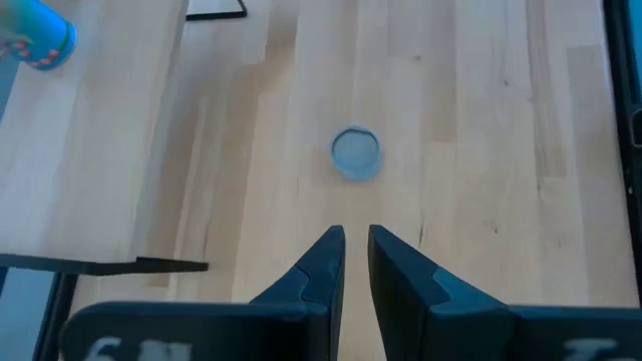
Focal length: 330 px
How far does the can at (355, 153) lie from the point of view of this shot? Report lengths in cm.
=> 42.3 centimetres
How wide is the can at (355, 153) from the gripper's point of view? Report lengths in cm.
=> 6.5 centimetres
